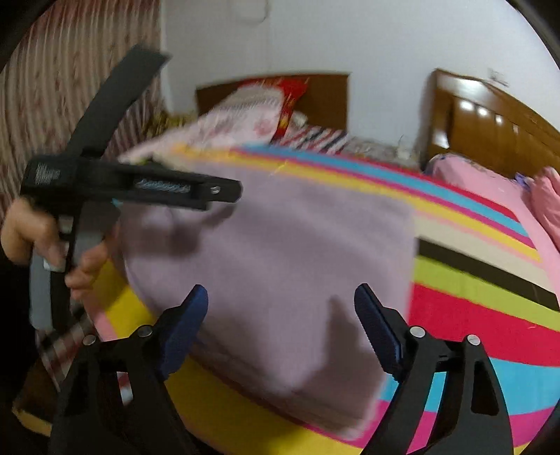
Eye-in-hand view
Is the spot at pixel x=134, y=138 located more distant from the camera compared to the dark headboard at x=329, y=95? yes
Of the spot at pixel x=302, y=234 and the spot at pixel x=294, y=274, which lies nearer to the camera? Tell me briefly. It's the spot at pixel x=294, y=274.
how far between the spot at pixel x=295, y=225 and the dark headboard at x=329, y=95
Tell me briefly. approx 153.1cm
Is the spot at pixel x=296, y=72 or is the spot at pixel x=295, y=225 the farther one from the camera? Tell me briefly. the spot at pixel x=296, y=72
